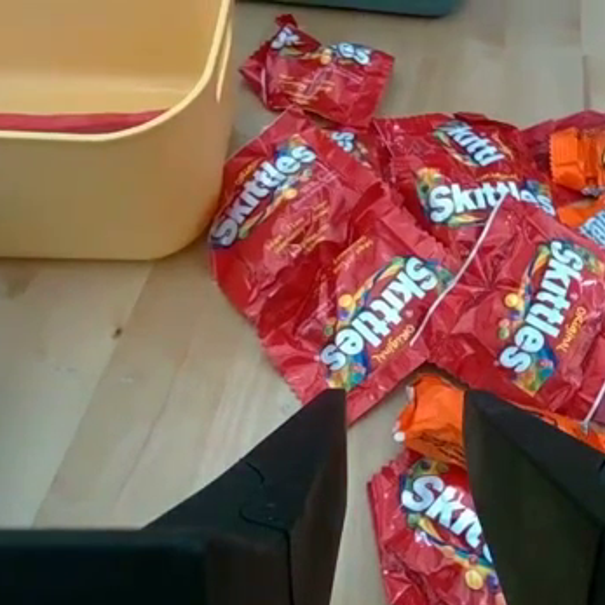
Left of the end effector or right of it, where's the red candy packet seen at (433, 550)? right
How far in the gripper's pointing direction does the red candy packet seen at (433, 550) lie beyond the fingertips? around 4.4 cm
